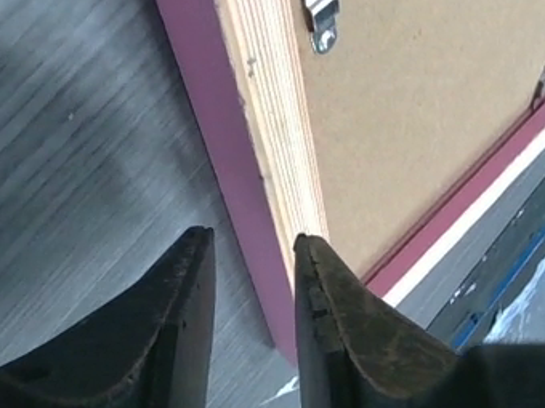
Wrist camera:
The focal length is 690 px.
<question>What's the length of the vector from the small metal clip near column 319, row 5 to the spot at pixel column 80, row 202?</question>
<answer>Roughly 0.067 m in a straight line.</answer>
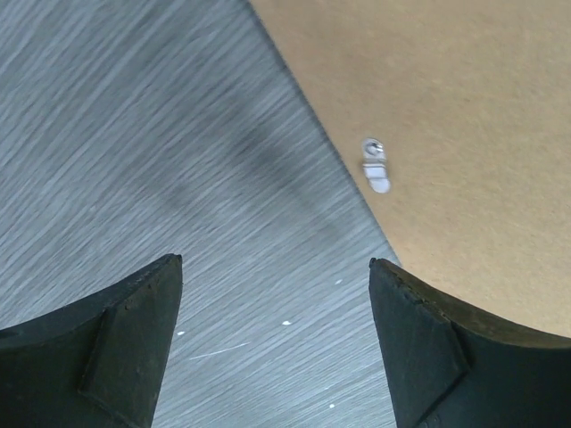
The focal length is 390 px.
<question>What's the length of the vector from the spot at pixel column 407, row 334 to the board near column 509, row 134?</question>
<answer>Roughly 0.093 m in a straight line.</answer>
